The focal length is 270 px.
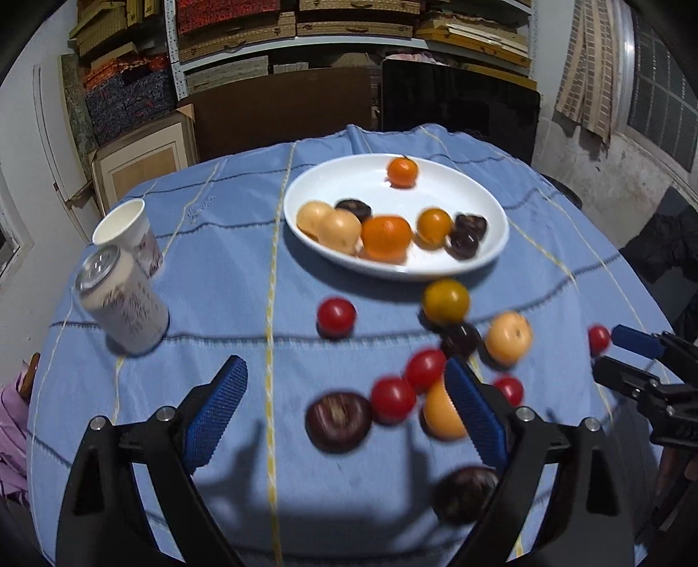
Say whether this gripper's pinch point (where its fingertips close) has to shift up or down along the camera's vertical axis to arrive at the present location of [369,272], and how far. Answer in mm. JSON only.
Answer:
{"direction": "up", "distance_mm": 47}

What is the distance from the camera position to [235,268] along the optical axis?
25.9 centimetres

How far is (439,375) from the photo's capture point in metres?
0.16

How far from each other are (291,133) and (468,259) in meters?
1.13

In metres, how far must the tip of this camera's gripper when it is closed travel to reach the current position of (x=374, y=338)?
0.08

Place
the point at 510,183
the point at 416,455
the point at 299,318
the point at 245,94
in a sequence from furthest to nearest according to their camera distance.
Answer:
the point at 245,94
the point at 510,183
the point at 299,318
the point at 416,455

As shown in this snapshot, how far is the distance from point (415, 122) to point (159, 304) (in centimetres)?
125.7

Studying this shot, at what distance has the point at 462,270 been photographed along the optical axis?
204 mm

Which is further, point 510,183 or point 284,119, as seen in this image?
point 284,119

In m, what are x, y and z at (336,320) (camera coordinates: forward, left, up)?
(0.192, 0.006, -0.023)

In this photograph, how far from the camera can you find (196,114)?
2.895 ft

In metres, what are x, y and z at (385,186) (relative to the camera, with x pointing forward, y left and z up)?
(0.355, -0.057, 0.142)

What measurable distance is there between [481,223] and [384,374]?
0.19 metres

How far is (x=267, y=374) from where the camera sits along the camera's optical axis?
18.6 centimetres

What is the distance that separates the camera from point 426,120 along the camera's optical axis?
1.04 metres

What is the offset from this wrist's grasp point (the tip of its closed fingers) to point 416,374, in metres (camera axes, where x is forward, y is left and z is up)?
(0.031, -0.046, -0.021)

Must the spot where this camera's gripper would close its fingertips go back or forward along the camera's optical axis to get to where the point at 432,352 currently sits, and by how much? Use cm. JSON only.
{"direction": "forward", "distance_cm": 3.7}

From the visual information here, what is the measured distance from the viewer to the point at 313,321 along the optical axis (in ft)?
0.71

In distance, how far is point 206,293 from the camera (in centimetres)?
23.8

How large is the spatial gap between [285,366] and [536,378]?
20.4 cm

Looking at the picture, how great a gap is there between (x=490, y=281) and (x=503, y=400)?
0.648ft

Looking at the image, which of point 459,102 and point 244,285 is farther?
point 459,102

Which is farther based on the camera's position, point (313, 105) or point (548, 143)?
point (548, 143)

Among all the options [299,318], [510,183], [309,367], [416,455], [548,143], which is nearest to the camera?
[416,455]

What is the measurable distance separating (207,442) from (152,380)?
0.16 meters

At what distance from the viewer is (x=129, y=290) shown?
16.0 cm

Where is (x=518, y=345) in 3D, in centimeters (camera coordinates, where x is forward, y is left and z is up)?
(16.6, -12.8, -4.3)
